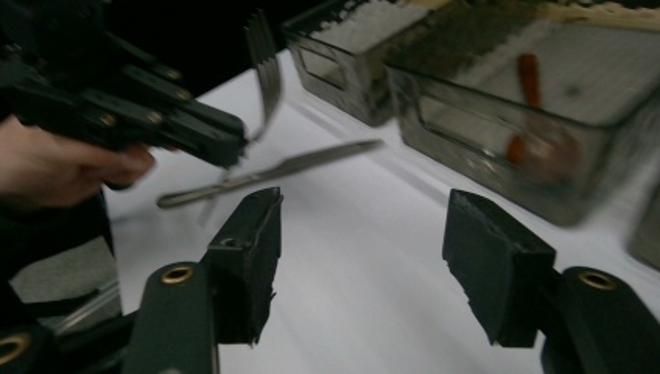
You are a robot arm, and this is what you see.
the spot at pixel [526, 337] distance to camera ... 0.072 m
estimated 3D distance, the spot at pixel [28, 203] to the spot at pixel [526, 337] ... 0.293 m
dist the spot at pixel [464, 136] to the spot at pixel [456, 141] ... 0.006 m
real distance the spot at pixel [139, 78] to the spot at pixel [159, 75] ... 0.013 m
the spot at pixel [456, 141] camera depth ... 0.233 m
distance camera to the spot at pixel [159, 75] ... 0.215 m
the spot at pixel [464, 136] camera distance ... 0.230 m
